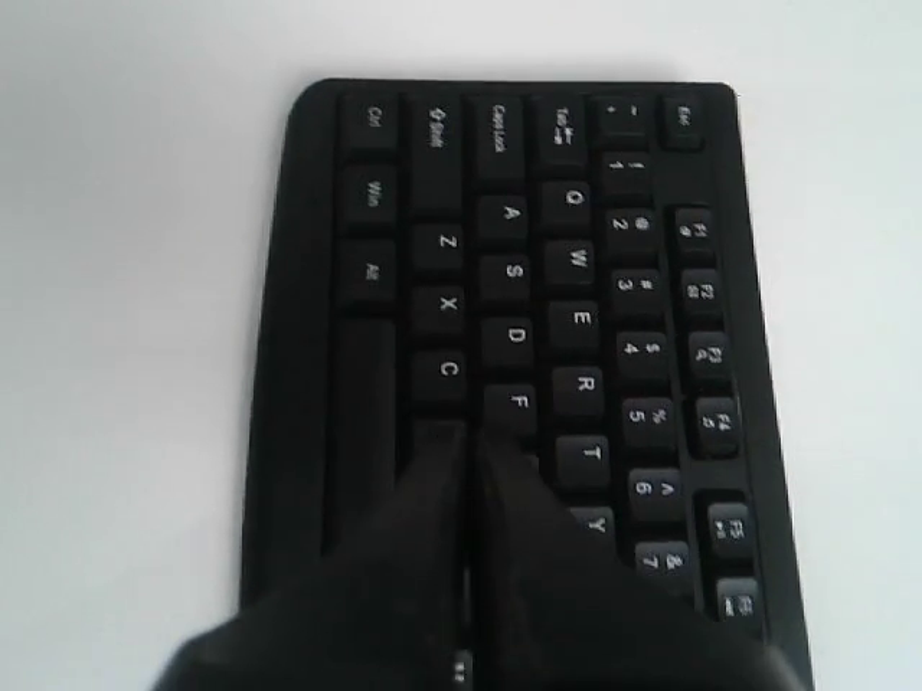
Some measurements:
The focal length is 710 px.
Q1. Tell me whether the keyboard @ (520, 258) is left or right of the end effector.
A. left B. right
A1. B.

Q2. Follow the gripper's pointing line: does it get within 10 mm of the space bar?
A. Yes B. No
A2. B.

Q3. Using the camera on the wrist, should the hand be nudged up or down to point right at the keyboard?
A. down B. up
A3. B.

